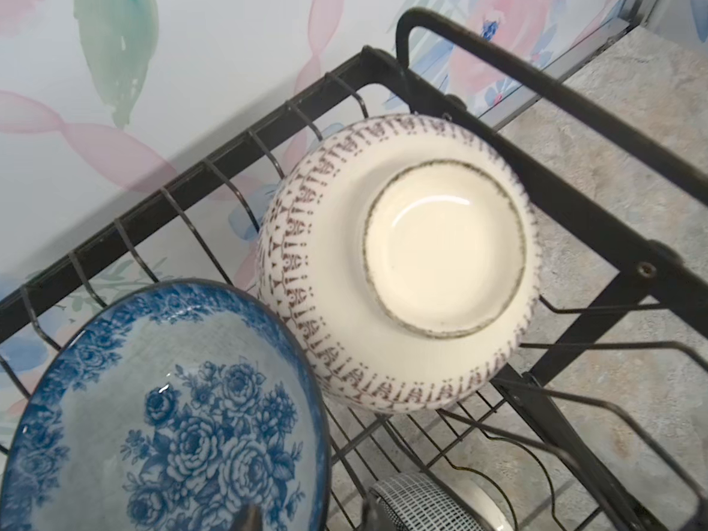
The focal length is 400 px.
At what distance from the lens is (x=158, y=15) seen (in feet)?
0.78

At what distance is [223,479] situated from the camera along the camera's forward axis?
0.13 metres

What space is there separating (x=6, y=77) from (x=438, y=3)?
33.4 centimetres

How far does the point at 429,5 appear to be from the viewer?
37.2 centimetres

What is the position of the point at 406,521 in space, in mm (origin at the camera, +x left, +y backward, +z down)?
(-29, -226, 137)

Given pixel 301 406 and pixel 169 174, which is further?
pixel 169 174

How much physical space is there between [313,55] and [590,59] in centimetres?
38.4

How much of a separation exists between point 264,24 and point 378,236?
0.24 metres

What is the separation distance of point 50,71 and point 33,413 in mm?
186

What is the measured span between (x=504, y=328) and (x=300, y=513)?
8.1 centimetres

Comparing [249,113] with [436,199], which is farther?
[249,113]

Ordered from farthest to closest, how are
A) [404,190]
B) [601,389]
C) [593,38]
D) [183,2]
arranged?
[593,38] → [601,389] → [183,2] → [404,190]

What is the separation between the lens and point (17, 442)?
0.412 feet

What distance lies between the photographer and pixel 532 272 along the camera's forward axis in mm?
134

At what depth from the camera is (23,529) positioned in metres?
0.12

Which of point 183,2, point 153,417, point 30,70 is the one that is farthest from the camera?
point 183,2

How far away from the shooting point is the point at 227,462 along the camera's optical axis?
0.443 feet

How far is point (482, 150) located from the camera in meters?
0.15

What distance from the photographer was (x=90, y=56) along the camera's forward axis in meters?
0.23

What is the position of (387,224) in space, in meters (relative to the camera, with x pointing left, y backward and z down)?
(-0.009, -0.117, -0.010)

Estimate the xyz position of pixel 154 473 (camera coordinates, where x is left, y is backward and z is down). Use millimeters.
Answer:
(74, -137, 72)

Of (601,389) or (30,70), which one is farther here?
(601,389)
